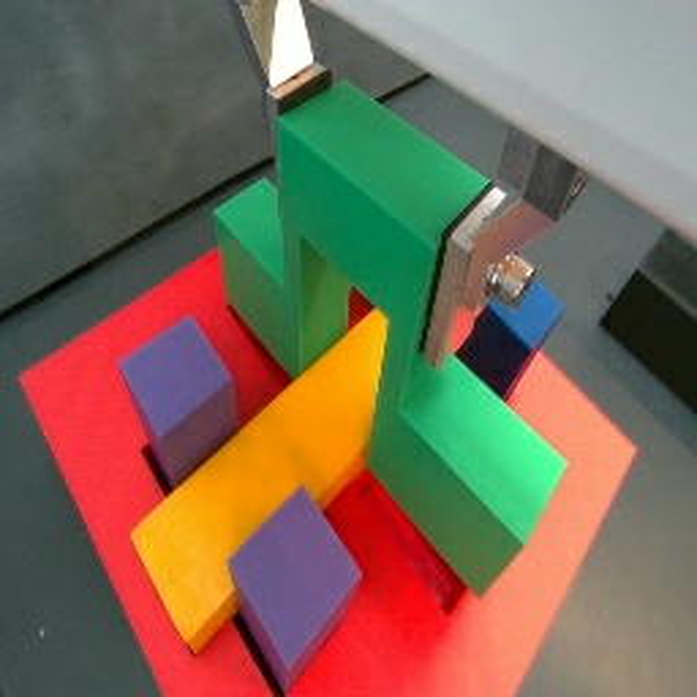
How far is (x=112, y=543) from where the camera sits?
0.178 meters

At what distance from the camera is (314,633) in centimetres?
12.4

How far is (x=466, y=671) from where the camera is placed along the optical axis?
17.3cm

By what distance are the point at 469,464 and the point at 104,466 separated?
0.158m

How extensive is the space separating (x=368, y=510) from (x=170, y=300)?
139 millimetres

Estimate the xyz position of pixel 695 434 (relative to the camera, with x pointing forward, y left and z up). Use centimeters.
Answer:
(30.8, -25.9, -4.5)

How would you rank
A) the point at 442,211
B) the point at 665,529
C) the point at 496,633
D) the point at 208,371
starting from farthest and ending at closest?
1. the point at 665,529
2. the point at 496,633
3. the point at 208,371
4. the point at 442,211

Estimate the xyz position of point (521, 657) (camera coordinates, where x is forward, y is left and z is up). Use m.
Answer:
(0.178, -0.076, -0.097)

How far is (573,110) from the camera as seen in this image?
2.40 inches

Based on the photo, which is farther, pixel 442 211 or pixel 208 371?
pixel 208 371

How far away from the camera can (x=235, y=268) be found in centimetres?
20.6

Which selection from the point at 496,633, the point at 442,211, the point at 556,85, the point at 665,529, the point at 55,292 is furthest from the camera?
the point at 55,292

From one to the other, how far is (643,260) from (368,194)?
34.9cm

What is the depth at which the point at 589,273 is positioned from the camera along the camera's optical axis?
373 millimetres

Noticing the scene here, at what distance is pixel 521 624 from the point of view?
184mm

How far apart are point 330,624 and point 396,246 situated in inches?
3.78

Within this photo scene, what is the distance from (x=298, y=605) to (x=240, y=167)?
12.11 inches

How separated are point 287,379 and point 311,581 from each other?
10.6 cm

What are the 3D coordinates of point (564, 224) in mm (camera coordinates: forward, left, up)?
(401, -213, 90)

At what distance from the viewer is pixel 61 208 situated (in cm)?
29.4

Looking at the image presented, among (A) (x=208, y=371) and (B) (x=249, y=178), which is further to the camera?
(B) (x=249, y=178)

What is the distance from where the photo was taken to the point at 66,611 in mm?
211
